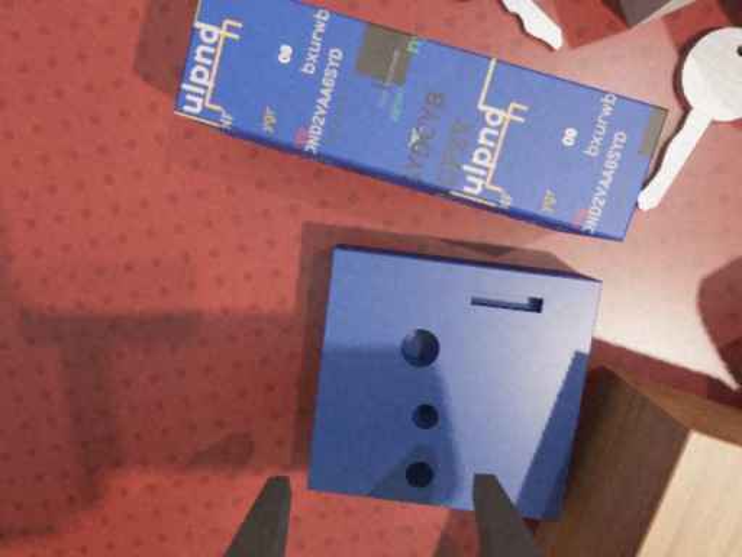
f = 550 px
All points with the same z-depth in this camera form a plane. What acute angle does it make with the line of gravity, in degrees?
Approximately 82 deg
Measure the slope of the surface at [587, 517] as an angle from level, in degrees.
Approximately 90 deg
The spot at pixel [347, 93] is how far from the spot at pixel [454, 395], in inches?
Approximately 4 inches
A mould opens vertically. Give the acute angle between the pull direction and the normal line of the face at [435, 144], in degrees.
Approximately 0 deg
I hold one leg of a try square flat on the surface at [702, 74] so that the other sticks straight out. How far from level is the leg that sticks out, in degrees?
Approximately 90 deg
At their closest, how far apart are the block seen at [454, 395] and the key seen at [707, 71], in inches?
Approximately 1 inch
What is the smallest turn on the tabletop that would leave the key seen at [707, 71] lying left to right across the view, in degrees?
Approximately 51 deg
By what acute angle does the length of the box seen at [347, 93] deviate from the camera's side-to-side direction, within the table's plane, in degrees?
Approximately 16 deg
